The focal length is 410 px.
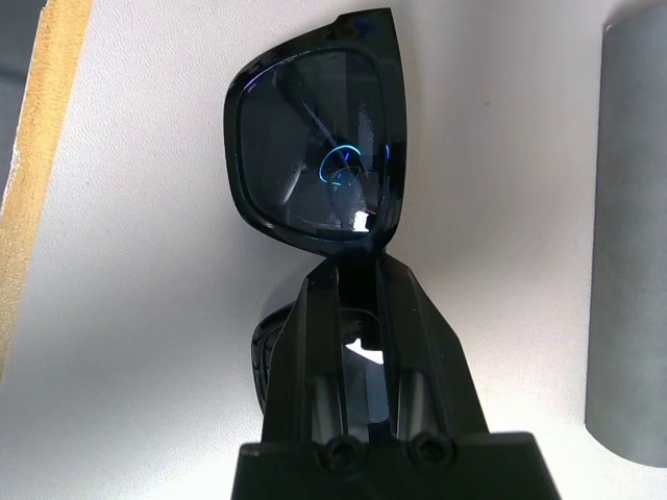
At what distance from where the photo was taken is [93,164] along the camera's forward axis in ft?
0.433

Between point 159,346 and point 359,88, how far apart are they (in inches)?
4.20

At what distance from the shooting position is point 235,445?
14.8 cm

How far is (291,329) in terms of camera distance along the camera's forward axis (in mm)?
98

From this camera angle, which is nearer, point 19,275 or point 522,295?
point 19,275

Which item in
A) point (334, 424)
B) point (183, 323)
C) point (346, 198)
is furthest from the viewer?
point (183, 323)

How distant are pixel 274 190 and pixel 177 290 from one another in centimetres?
5.0

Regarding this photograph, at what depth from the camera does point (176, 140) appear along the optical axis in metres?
0.134

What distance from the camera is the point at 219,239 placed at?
14.0cm

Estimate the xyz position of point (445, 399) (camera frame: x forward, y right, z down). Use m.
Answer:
(0.077, 0.022, 0.028)

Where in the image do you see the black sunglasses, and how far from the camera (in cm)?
(314,155), 12.0 cm

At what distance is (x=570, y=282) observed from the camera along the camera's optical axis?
0.157 m

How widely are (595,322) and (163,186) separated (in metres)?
0.165

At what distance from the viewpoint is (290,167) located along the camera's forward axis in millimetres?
122

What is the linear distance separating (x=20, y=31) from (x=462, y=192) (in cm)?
15.4

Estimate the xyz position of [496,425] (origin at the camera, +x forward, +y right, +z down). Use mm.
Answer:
(161, 67, 70)

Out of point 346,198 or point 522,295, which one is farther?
point 522,295

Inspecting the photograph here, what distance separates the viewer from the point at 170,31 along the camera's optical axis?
13.0cm
